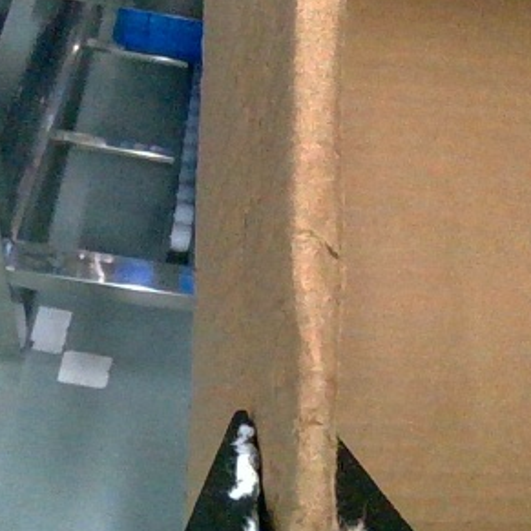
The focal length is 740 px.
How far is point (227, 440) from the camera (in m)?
0.083
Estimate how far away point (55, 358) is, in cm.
100.6
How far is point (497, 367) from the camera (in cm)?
25.9
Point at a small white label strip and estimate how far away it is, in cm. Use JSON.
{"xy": [86, 371], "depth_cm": 100.3}
